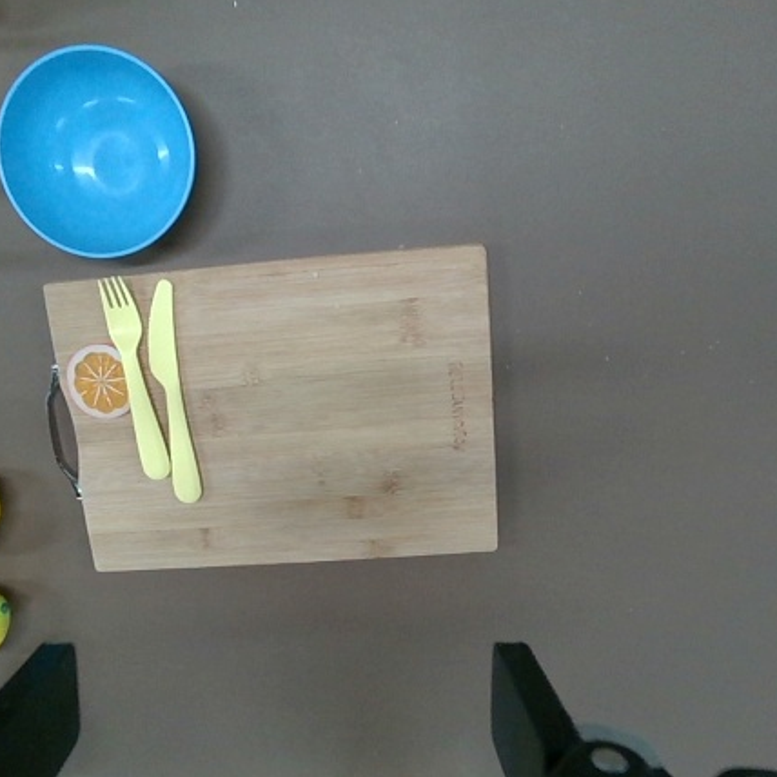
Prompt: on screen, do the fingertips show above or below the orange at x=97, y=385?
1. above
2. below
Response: 2

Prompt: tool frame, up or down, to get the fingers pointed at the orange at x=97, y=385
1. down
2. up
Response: 2

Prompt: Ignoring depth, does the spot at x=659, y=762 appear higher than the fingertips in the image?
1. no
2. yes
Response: 1

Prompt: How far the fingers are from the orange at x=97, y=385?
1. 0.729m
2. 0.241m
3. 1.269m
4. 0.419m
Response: 4

